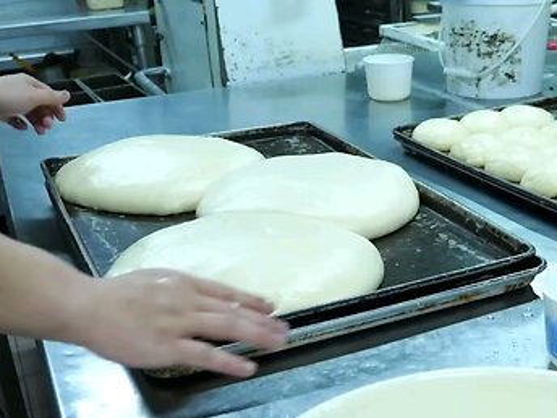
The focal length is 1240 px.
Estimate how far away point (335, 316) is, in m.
1.246
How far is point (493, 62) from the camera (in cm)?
203.1
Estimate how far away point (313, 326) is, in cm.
122.9
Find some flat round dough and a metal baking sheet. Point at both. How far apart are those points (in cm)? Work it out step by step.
Flat round dough: at (263, 258), depth ≈ 132.7 cm
Metal baking sheet: at (402, 250), depth ≈ 144.2 cm
Offset in the image plane ≈ 15.8 cm
Depth offset = 144.2 − 132.7 = 11.5 cm
Distance = √(offset in the image plane² + depth offset²) = √(15.8² + 11.5²) = 19.5 cm
